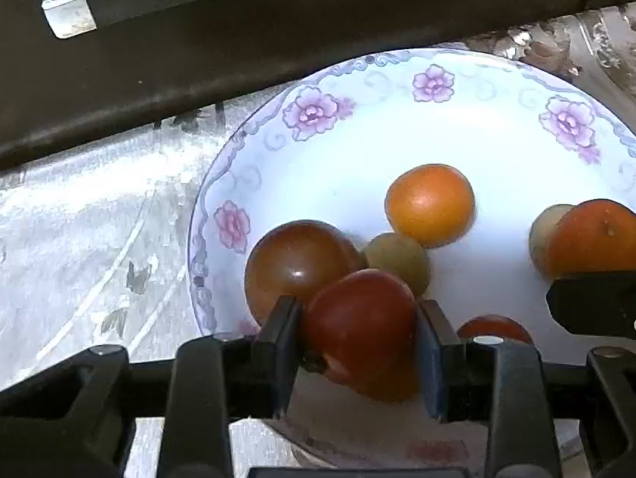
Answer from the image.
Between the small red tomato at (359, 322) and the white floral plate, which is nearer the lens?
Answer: the small red tomato
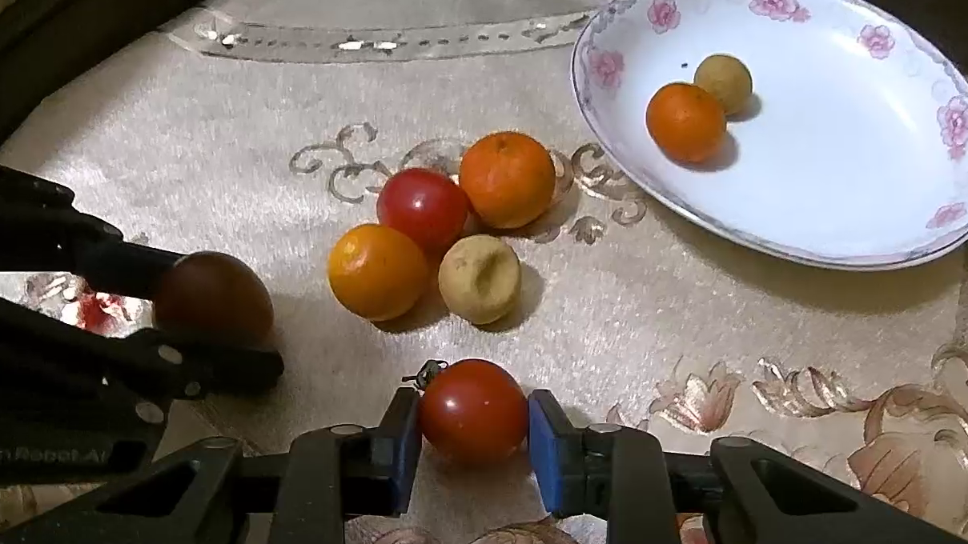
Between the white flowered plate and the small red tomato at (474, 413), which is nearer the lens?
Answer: the small red tomato
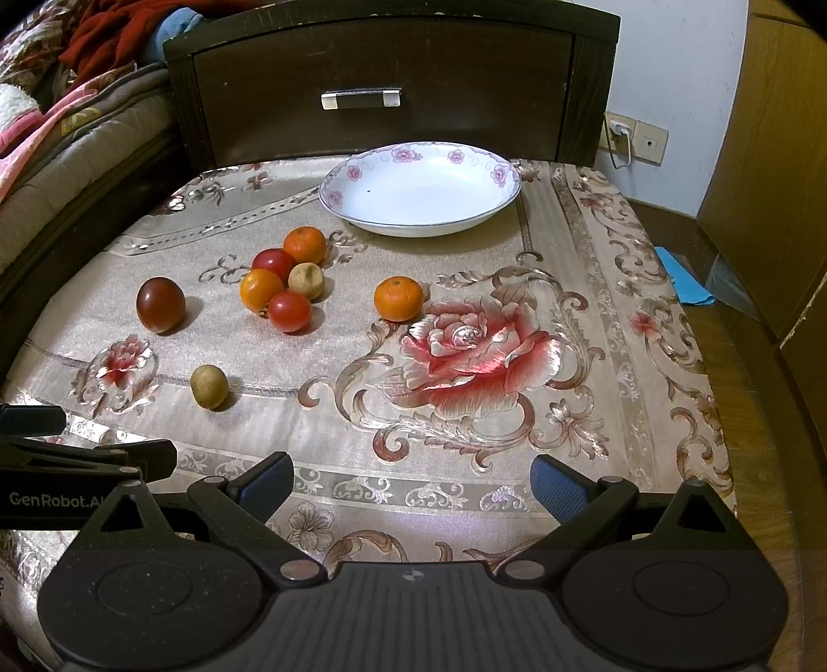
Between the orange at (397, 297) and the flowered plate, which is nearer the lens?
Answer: the orange
